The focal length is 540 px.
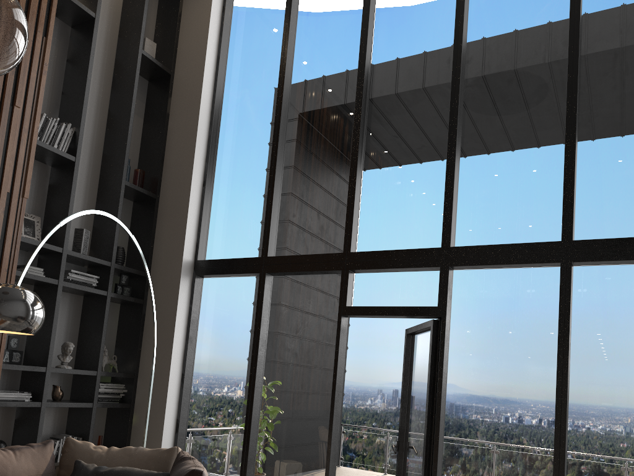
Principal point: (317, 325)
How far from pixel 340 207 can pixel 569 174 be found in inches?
73.5

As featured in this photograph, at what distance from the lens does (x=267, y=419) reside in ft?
16.1

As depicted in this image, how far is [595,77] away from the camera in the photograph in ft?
12.9

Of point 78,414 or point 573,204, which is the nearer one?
point 573,204

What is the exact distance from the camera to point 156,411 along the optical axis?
5.21 metres

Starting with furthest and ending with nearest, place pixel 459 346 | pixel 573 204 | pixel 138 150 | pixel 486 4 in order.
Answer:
pixel 138 150 > pixel 486 4 > pixel 459 346 > pixel 573 204

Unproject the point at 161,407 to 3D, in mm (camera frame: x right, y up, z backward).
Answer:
(-1485, -777, -5189)

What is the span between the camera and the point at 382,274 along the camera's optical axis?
14.9ft

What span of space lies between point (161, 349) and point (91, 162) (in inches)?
76.3

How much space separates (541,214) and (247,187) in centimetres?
279

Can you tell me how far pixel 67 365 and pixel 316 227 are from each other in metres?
2.56

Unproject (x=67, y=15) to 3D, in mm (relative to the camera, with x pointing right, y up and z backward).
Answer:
(-2251, 2800, -4883)

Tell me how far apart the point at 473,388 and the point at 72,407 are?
11.9ft

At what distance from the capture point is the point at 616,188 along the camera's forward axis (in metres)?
3.76

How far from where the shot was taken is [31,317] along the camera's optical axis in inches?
95.3

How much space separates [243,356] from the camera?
5136 mm

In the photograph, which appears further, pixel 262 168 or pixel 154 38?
pixel 154 38

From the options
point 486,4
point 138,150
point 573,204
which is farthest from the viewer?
point 138,150

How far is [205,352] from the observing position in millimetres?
5369

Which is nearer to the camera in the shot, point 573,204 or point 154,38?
point 573,204

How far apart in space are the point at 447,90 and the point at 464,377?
7.77 feet

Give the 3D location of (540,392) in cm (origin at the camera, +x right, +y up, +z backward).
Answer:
(157, -47, -382)

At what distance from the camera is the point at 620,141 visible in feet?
12.4
